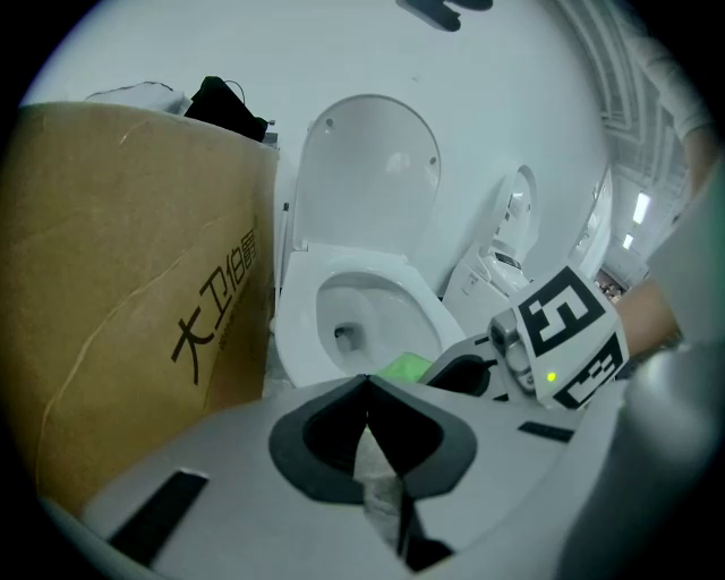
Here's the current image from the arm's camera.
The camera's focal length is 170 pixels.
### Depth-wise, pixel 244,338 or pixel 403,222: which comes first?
Pixel 244,338

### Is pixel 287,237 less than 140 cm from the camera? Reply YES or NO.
YES

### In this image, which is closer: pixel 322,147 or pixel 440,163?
Pixel 322,147

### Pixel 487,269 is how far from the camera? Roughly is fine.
68 cm

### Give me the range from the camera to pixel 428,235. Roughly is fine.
77 cm

